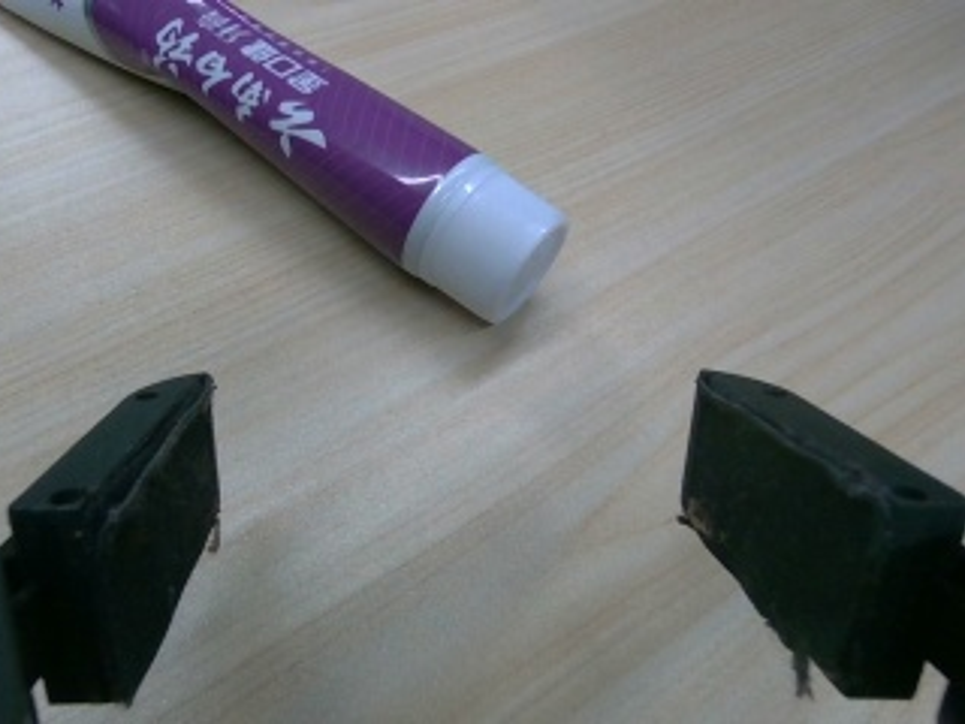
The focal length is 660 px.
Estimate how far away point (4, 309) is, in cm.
14.1
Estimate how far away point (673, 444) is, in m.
0.14
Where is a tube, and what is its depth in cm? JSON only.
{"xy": [420, 194], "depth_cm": 13.1}
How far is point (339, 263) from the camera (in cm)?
15.3
